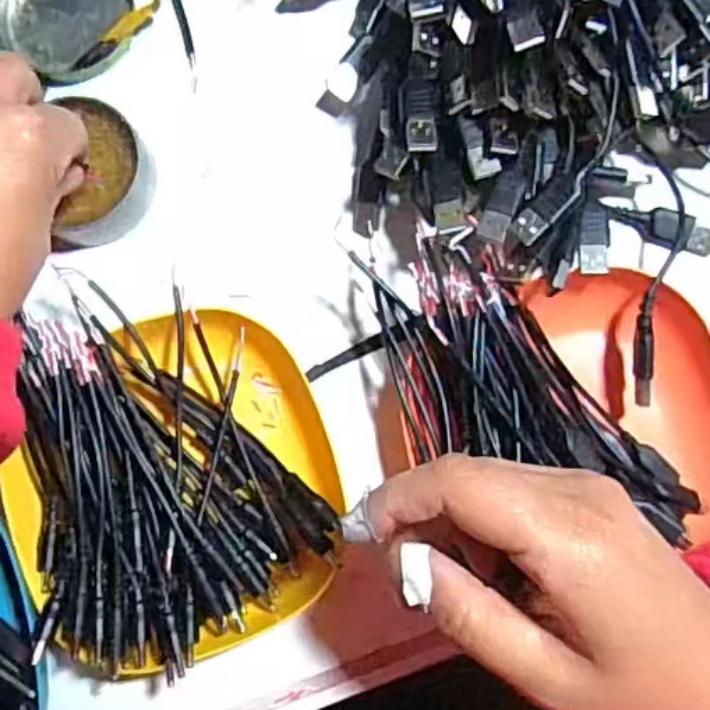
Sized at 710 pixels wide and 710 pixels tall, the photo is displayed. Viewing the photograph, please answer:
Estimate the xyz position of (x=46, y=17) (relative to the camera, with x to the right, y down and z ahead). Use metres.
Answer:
(-0.154, -0.169, 0.392)

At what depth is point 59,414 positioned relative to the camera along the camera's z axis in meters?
0.330

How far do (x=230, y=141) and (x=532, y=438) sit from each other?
0.669 feet

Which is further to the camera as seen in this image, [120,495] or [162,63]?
[162,63]

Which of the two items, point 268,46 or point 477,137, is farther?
point 268,46

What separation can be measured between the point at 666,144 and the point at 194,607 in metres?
0.298

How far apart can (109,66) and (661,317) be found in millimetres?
288

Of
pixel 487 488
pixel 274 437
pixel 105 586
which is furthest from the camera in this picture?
pixel 274 437

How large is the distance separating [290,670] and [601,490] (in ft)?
0.595

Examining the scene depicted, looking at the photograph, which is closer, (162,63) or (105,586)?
(105,586)

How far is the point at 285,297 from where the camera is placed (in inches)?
14.71

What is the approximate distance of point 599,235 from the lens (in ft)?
1.097

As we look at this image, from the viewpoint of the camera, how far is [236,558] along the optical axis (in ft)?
1.097

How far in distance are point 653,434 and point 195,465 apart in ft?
0.680

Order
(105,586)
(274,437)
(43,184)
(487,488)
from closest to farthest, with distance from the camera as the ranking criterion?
(487,488)
(43,184)
(105,586)
(274,437)

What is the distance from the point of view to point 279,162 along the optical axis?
385 mm

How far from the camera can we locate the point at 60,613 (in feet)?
1.074

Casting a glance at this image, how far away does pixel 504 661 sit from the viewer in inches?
9.40

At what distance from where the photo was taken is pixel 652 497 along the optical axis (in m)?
0.336

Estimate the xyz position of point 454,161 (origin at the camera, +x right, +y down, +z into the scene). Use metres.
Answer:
(0.044, -0.085, 0.340)

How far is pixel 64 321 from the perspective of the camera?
0.335 m

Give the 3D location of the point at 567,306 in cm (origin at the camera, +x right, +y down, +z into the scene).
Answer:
(9.7, -2.2, 35.5)

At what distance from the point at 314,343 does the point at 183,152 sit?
11.5 cm
